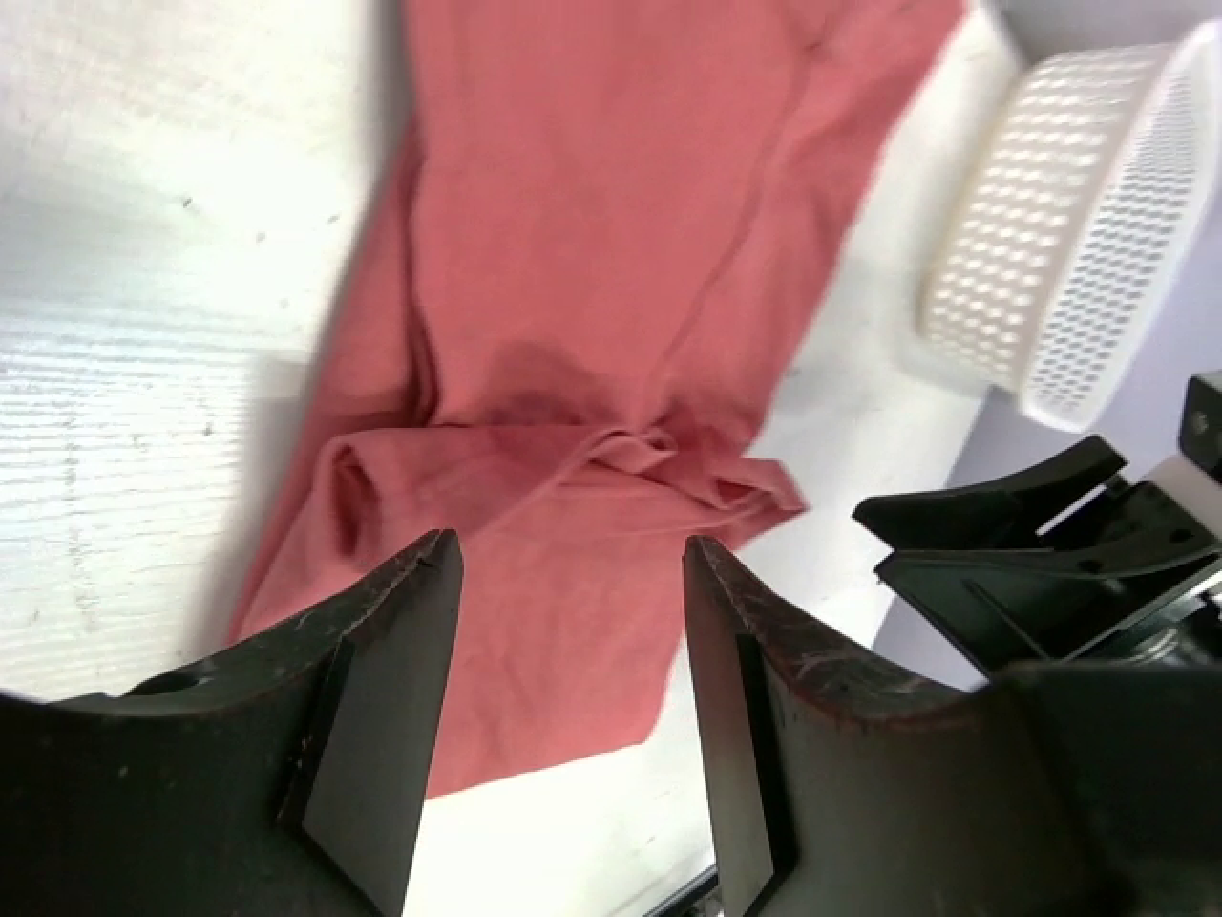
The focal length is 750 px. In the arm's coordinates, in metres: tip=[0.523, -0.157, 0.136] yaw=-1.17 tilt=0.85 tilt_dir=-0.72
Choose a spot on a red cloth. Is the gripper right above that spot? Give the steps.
Red cloth: pixel (625, 186)
Where the gripper would land: (300, 380)
Error right in the picture ~ 0.118 m
Error up in the picture ~ 0.039 m
Picture right, in the arm's axes = (cos(yaw), sin(yaw)) = (cos(-1.17), sin(-1.17)) = (0.390, -0.921)
Picture up, in the arm's axes = (-sin(yaw), cos(yaw)) = (0.921, 0.390)
Move = error right * picture right + error up * picture up = 0.118 * (0.390, -0.921) + 0.039 * (0.921, 0.390) = (0.082, -0.093) m
Target = tip + move = (0.523, -0.157) + (0.082, -0.093) = (0.605, -0.250) m
Distance to move = sqrt(0.082**2 + (-0.093)**2) = 0.124 m
Lined up (within 0.02 m)? 0.124 >= 0.02, so no
